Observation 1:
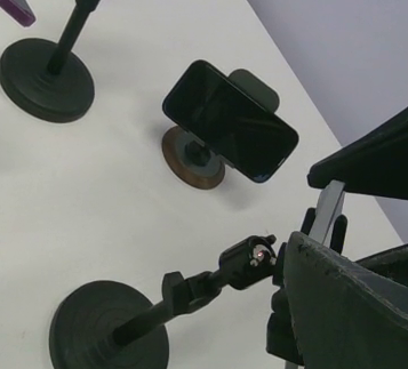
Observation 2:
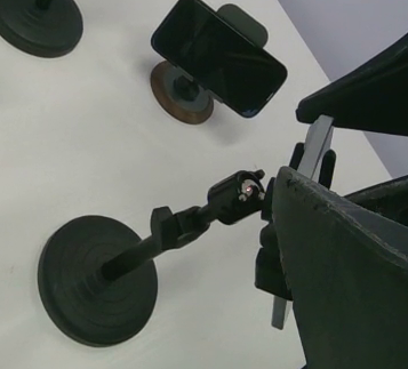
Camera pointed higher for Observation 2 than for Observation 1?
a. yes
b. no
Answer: b.
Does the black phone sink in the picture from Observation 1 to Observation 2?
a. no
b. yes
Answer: a.
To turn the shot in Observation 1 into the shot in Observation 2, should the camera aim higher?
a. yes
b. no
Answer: b.
